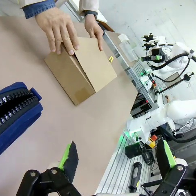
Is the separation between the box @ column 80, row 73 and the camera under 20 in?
Yes

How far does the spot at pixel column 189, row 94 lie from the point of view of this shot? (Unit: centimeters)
311.7

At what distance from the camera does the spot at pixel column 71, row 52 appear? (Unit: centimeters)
38.8

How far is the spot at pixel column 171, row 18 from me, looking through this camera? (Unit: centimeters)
258.4

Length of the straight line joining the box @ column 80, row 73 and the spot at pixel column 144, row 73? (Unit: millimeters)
2043

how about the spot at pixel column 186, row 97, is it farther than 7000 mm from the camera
No

